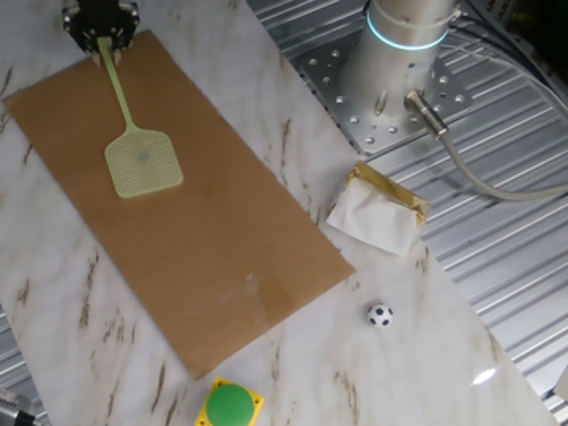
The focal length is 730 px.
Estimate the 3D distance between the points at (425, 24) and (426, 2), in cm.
4.5
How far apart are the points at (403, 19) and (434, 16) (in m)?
0.044
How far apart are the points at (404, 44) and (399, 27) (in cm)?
3.5
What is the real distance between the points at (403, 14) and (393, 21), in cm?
2.1
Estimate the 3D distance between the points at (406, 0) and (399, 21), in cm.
3.9
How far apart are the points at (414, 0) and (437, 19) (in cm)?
5.8
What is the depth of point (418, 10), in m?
1.018
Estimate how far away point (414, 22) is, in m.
1.040
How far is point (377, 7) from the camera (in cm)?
106.2
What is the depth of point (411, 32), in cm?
105.8
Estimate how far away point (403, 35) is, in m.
1.066
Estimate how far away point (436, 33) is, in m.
1.074
